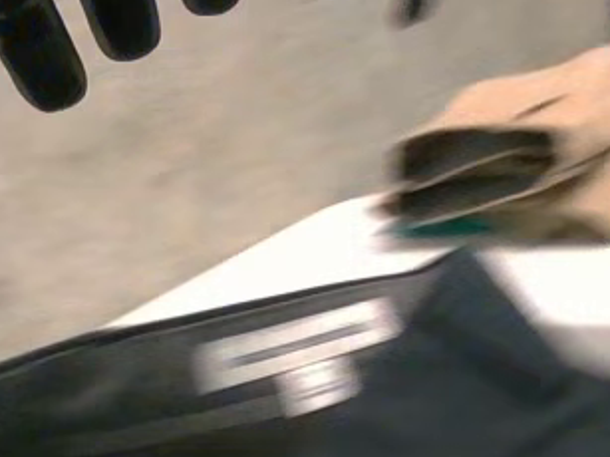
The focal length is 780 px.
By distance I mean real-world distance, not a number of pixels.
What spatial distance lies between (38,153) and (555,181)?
0.457 meters

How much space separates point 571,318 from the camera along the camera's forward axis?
409mm

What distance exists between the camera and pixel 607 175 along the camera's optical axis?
50.2cm

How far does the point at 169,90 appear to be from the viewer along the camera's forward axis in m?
0.822

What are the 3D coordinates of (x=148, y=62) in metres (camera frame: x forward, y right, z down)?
(0.807, -0.157, -0.166)

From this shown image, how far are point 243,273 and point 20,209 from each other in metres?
0.209

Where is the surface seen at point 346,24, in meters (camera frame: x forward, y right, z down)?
(1.019, 0.055, -0.261)

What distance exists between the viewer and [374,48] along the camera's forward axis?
1.054 meters

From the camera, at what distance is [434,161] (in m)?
0.574

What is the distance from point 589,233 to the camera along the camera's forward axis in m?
0.526

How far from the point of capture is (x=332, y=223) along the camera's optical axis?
857mm

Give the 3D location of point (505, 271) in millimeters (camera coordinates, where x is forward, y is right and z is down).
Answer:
(516, 135, 29)

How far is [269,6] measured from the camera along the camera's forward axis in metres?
0.929

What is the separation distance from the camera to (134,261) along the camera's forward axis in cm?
77.8

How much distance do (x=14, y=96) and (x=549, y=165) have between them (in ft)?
1.536

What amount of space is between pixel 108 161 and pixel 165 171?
66 millimetres

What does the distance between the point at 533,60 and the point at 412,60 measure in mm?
352
